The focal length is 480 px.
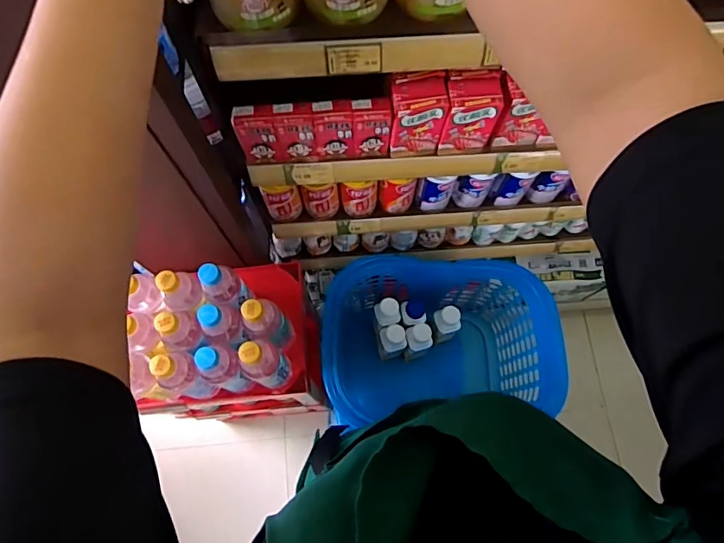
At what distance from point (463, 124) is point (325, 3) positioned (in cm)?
22.8

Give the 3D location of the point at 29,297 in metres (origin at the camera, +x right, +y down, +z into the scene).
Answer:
(-0.160, 0.013, 0.232)

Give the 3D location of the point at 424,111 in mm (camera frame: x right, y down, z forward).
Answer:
(78, -200, 601)

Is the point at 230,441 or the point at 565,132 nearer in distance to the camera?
the point at 565,132

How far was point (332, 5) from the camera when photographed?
1.656 ft

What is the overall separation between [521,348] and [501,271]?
0.168 m

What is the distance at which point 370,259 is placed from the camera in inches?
36.03

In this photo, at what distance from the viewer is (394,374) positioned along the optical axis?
1.060 meters

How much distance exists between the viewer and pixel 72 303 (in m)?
0.250

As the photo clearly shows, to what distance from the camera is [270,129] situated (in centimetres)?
61.1

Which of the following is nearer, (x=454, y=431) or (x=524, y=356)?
(x=454, y=431)

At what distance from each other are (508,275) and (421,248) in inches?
8.30

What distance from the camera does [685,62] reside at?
21.4 centimetres

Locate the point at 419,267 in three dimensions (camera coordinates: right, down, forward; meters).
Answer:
(0.113, -0.008, 0.952)

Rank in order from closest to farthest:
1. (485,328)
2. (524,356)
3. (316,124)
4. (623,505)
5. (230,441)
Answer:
(623,505)
(316,124)
(524,356)
(485,328)
(230,441)

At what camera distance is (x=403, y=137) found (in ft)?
2.115

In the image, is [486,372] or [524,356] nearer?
[524,356]

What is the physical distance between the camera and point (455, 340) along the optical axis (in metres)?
1.086

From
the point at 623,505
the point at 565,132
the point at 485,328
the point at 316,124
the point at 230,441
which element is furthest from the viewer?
the point at 230,441

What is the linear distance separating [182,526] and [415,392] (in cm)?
73.7

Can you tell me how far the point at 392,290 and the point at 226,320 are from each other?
1.278 ft

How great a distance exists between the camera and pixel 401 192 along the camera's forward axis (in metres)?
0.804

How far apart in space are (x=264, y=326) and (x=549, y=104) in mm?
548
